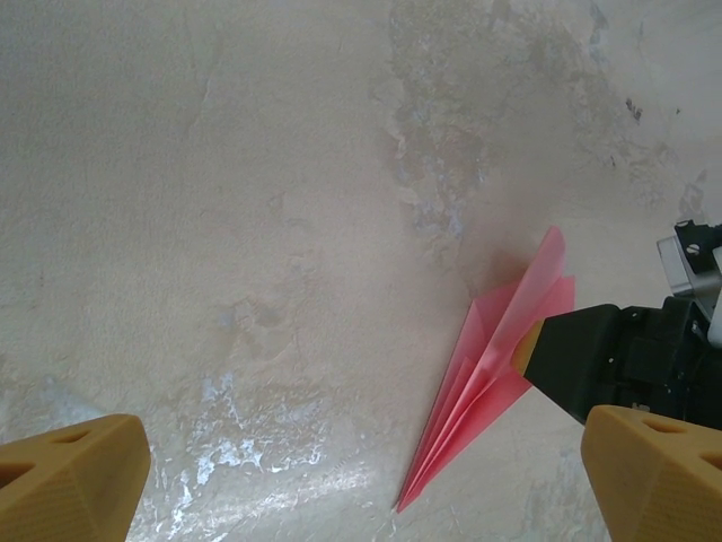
Operator: Camera distance of the surface at (x=466, y=278) in centimeters? Reply in plain English.
Robot: The depth is 29.0 centimetres.
Operator: Checking: how far is the surface at (x=683, y=276) from my camera right now in centimeters? Reply in plain English.
Robot: About 22.3 centimetres from the camera.
Operator: How far back from the lens is the surface at (x=191, y=439) in centimeters? Reply in plain English.
Robot: The camera is 19.2 centimetres from the surface at (x=191, y=439).
Operator: Give an estimate of the distance between the surface at (x=191, y=439) and the surface at (x=633, y=386). (in centimeters) Reply in plain English.
Robot: It's about 19.6 centimetres.
Operator: If I'm looking through this camera, how far away is the surface at (x=586, y=335) in centimeters? Reply in plain English.
Robot: About 22.0 centimetres.
Operator: If you measured straight from the surface at (x=586, y=335) to the surface at (x=683, y=276) with a ruler, what would you get in centimeters? Reply in plain English.
Robot: About 6.0 centimetres.
Operator: The surface at (x=633, y=386) — depth in centimeters? Reply in plain English.
Robot: I'd estimate 19.1 centimetres.
Operator: how far away is the surface at (x=466, y=278) from the surface at (x=143, y=223)
(in centimeters) Reply in plain English.
Robot: roughly 19.5 centimetres
